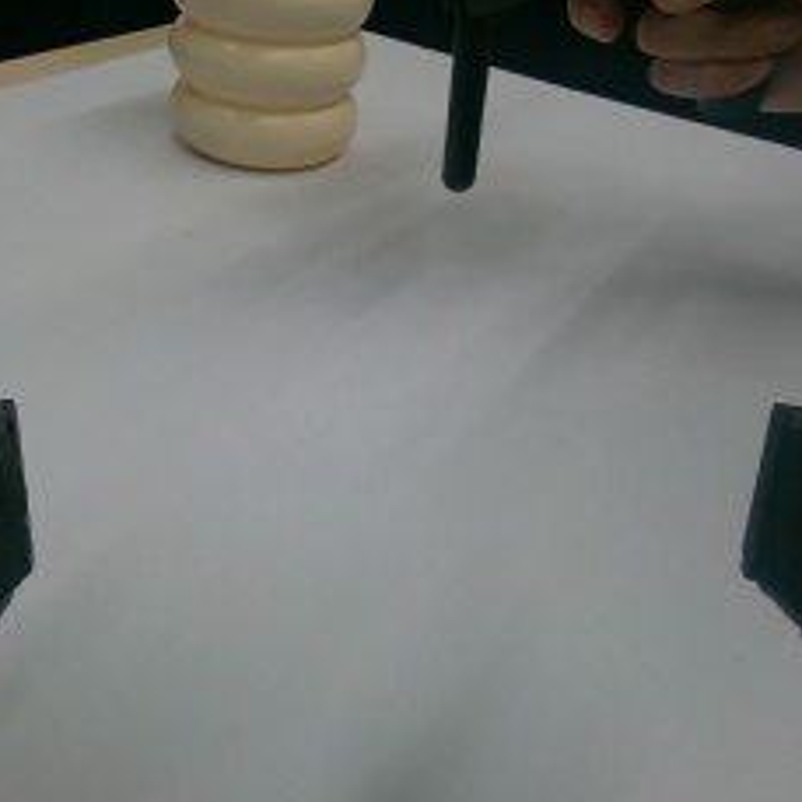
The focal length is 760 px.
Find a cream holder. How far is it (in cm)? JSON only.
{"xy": [264, 36], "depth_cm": 35.5}
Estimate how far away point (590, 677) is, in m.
0.187
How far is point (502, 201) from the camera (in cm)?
39.9
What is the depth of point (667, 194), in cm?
43.0
